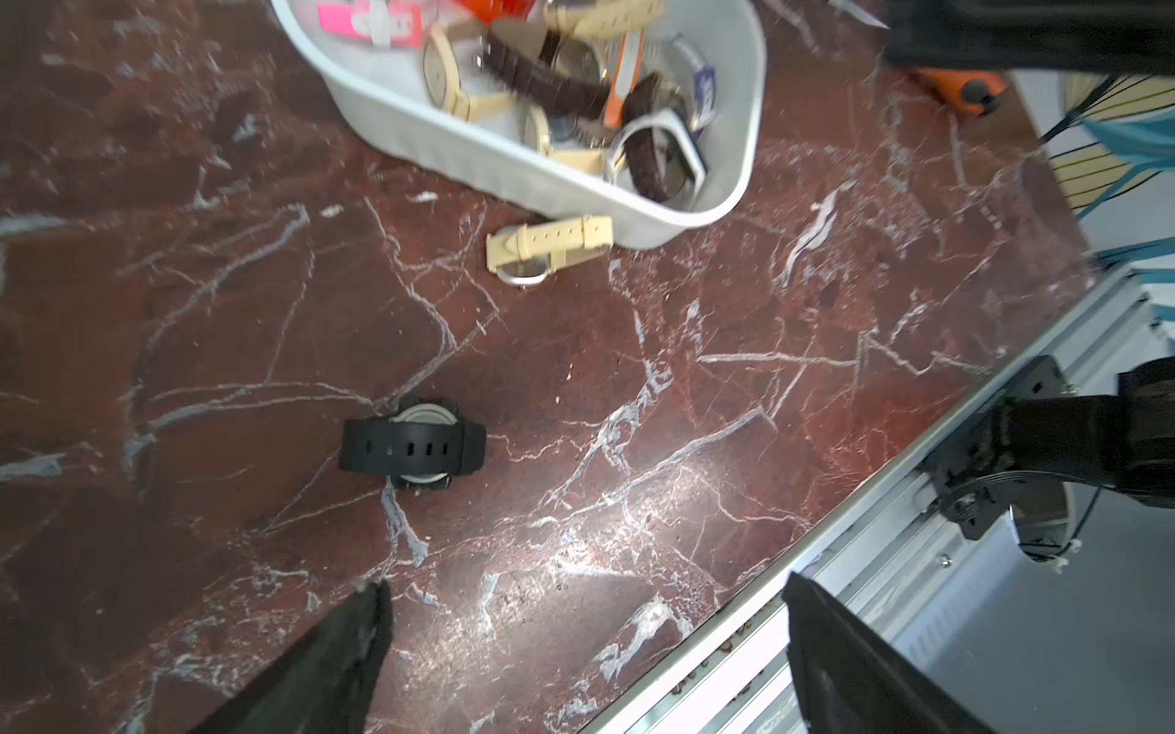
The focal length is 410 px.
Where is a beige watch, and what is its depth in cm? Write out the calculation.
Position in the image: (536, 251)
Edges: (487, 261), (612, 242)
Size in the image = sqrt((612 - 487)**2 + (261 - 242)**2) = 126 px
Real size ~ 7.5 cm
Distance = focal length * real size / size in the image = 410 * 7.5 / 126 = 24.4 cm
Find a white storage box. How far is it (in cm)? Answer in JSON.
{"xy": [479, 154], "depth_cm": 20.4}
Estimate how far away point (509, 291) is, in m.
0.252
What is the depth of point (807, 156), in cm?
34.3
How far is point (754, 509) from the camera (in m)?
0.283
